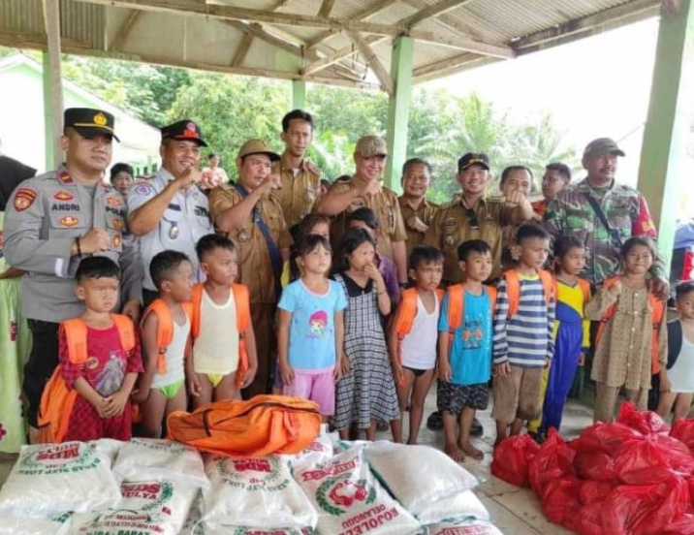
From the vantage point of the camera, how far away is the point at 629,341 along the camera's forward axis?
342 centimetres

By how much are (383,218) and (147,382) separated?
1655 mm

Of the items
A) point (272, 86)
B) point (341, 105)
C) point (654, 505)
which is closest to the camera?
point (654, 505)

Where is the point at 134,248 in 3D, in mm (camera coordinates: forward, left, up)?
(2896, 1094, 97)

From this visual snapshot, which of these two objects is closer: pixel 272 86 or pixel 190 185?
pixel 190 185

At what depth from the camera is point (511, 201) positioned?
3.50 m

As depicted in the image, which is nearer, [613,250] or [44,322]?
[44,322]

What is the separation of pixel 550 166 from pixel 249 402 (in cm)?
321

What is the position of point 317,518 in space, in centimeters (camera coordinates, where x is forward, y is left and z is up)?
(195, 10, -87)

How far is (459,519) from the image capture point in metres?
2.07

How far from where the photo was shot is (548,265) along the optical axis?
12.5ft

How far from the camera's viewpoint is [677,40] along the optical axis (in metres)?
4.10

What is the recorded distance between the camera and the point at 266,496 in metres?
1.94

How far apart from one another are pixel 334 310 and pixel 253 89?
52.9ft

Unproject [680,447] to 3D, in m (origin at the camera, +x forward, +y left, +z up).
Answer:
(2.71, -1.61, -0.86)

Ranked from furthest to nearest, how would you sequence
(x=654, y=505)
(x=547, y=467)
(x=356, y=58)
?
(x=356, y=58), (x=547, y=467), (x=654, y=505)

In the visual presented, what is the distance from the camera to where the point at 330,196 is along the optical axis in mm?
3270

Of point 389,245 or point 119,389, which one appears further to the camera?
point 389,245

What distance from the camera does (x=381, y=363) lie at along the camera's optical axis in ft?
10.3

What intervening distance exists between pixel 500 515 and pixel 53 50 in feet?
14.1

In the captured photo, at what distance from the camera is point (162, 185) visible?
2.93 meters

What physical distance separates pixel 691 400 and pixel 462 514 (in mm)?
2383

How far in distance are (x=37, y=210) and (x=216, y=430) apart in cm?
132
